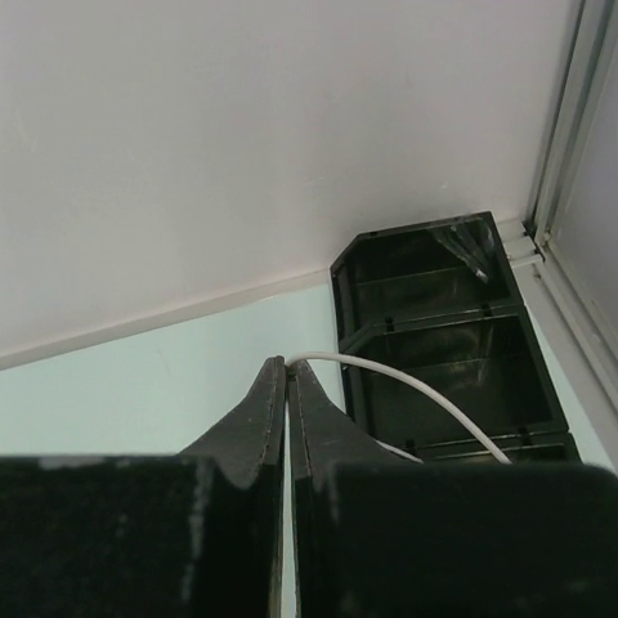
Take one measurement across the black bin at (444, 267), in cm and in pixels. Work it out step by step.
True size ≈ 18.0 cm
Edges: (334, 297), (503, 251)
Apparent size = √((503 − 334)² + (297 − 251)²) = 175 px
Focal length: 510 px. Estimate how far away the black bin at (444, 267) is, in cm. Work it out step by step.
Depth = focal length × true size / apparent size = 510 × 18.0 / 175 = 52.5 cm
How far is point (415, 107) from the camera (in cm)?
47.8
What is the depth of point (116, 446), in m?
0.562
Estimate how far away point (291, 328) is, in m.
0.597
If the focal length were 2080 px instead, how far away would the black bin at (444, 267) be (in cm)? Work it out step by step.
Depth = focal length × true size / apparent size = 2080 × 18.0 / 175 = 213.9 cm
